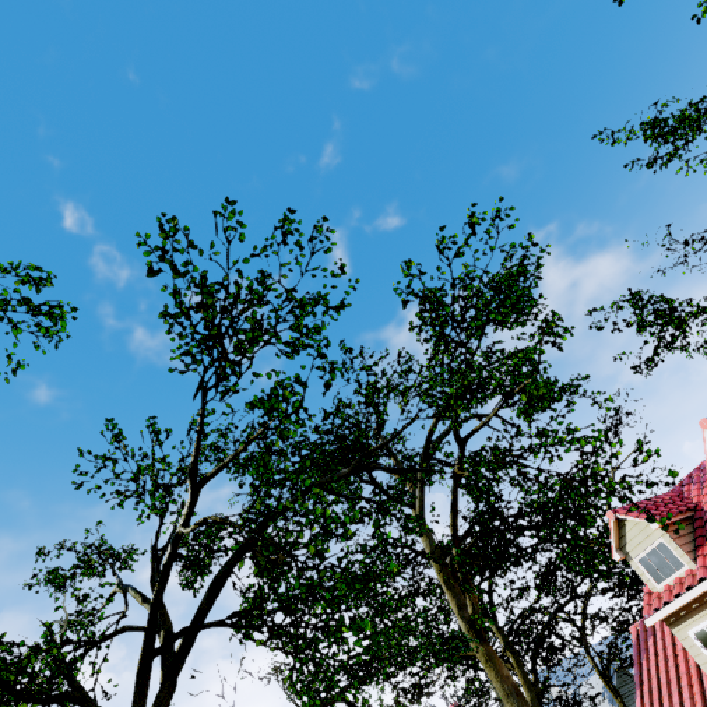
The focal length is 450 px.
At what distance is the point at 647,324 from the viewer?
1007 inches

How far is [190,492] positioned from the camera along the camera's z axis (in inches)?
279

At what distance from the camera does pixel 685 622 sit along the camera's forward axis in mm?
14498

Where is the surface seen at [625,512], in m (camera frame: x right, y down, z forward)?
(9.85, 5.76, 16.02)

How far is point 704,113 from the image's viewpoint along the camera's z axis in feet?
79.5

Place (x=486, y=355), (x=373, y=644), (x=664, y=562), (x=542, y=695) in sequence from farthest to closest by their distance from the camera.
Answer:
(x=542, y=695) > (x=664, y=562) > (x=486, y=355) > (x=373, y=644)

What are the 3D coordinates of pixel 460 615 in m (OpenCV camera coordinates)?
(5.33, 13.09, 21.88)

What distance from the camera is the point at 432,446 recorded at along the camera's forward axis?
103 ft

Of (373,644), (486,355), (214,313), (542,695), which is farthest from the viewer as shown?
(542,695)

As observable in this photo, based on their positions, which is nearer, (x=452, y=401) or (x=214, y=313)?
(x=214, y=313)

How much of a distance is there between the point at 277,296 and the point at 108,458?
509cm

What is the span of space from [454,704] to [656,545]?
3593 centimetres

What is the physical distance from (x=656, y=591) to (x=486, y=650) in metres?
8.84

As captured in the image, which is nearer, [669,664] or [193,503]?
[193,503]

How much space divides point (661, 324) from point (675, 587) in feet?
52.9

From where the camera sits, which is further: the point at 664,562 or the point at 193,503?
the point at 664,562

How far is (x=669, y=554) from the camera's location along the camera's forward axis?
1489 cm

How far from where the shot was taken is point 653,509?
1609 centimetres

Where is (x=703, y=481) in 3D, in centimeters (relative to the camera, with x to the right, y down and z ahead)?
(1289, 473, 1632)

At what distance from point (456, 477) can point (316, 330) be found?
669 inches

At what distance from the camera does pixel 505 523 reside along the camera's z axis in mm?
23637

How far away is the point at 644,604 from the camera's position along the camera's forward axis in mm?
15477

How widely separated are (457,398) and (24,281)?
1290cm
